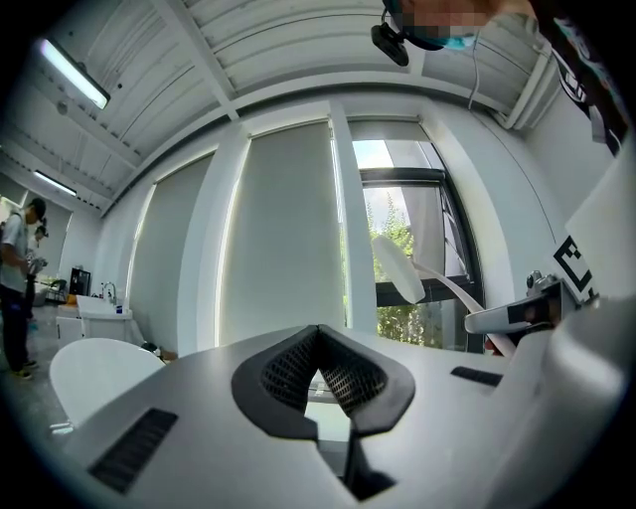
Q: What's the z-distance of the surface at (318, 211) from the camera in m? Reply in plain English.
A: I'd say 0.96 m.
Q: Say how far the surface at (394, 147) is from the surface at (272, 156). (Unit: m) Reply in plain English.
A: The distance is about 1.29 m.
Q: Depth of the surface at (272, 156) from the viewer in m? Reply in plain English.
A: It's roughly 1.20 m from the lens.
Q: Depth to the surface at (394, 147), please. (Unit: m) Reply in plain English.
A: The surface at (394, 147) sits about 1.35 m away.
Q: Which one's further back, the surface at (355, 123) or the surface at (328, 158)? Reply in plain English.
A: The more distant is the surface at (355, 123).
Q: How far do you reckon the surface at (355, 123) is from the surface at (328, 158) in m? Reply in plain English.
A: 0.71 m or so.
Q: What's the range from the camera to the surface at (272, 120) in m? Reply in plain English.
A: I'd say 1.21 m.
